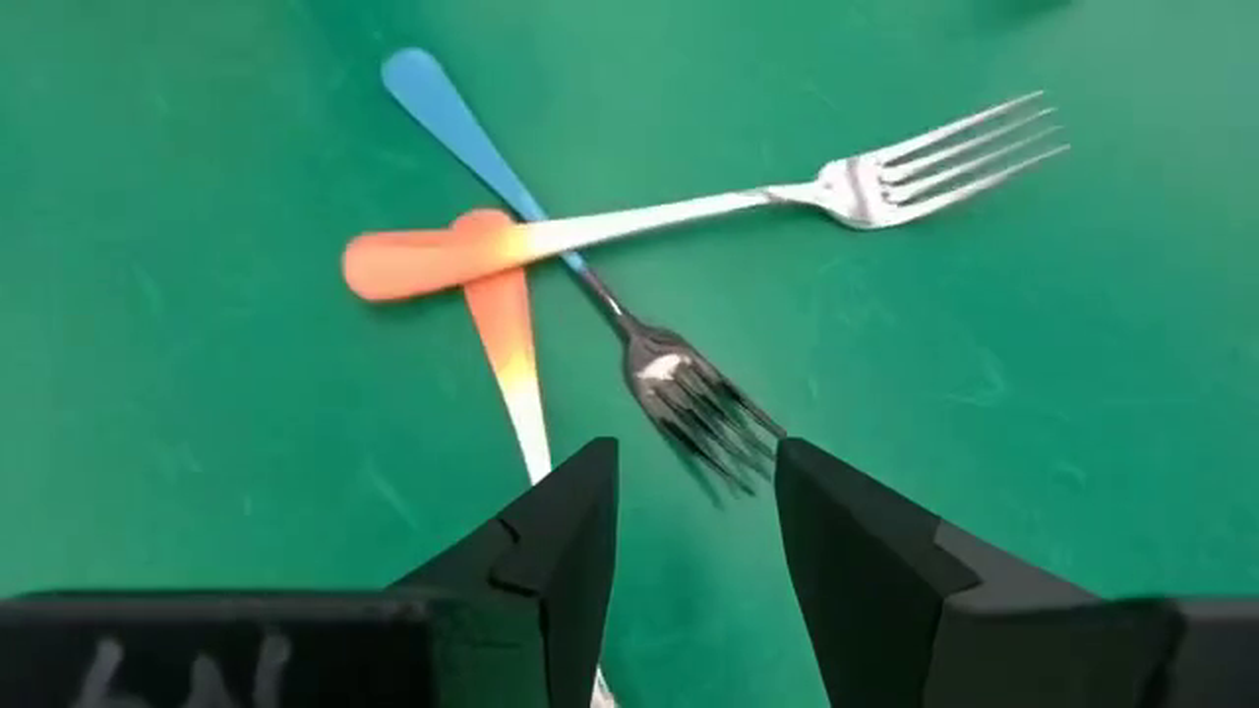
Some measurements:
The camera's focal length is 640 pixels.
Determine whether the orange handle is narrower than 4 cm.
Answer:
yes
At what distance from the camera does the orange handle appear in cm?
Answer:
approximately 18.1 cm
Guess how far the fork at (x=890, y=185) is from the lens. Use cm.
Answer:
approximately 20.1 cm
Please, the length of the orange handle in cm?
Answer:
approximately 5.1 cm
